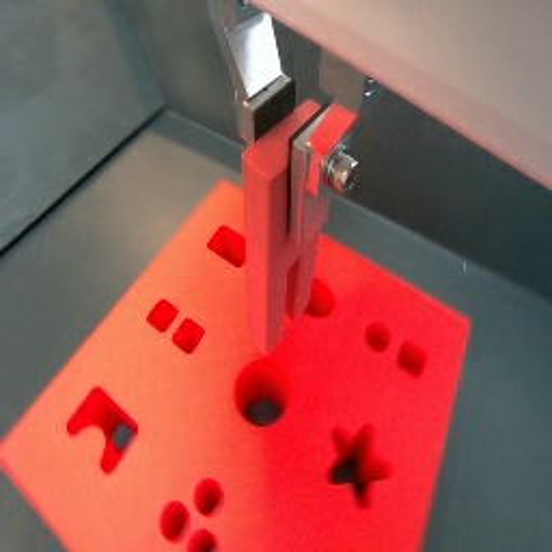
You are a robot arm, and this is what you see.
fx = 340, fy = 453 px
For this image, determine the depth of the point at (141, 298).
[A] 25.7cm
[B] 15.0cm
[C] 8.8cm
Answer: A
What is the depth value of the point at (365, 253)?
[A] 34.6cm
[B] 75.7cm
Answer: A
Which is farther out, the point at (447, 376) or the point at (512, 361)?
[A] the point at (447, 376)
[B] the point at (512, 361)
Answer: B
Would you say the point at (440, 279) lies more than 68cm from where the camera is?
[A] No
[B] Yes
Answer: A
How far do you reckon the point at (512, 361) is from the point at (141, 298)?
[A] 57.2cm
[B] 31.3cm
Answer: B
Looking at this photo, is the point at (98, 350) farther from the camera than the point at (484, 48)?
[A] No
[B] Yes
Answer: B
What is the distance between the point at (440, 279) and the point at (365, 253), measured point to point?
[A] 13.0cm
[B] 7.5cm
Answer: B
